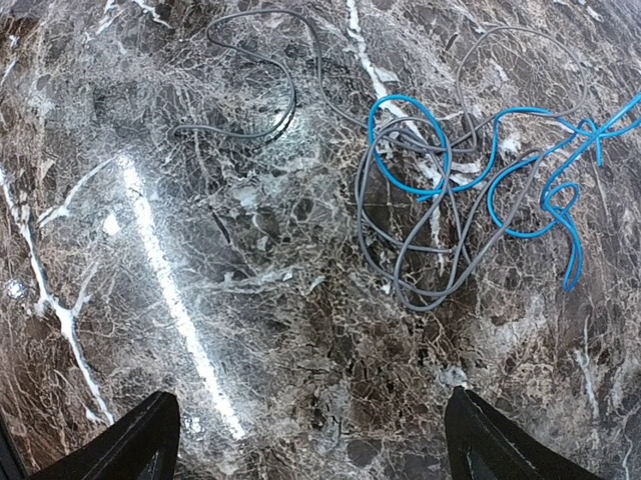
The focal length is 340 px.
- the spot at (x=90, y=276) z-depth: 0.165 meters.
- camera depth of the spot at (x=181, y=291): 0.158 meters.
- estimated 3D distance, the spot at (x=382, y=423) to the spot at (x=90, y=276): 0.170 meters.
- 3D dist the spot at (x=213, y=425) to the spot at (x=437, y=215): 0.147 meters.
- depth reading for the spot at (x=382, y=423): 0.141 meters.
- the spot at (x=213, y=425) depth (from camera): 0.147 meters.
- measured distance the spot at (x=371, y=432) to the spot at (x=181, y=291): 0.112 meters.
